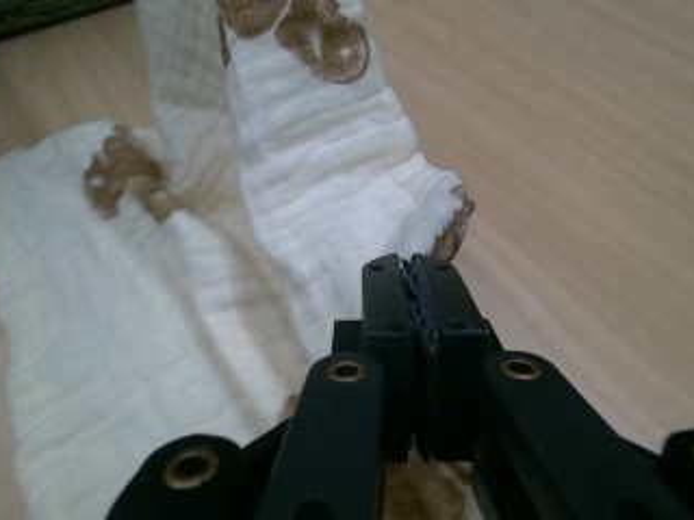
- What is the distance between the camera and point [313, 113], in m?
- 0.144 m
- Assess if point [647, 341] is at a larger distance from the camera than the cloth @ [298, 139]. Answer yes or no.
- Yes
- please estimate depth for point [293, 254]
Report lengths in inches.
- 5.4 in
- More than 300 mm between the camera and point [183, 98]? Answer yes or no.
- No
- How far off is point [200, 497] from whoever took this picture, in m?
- 0.053 m
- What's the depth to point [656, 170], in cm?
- 22.6 cm
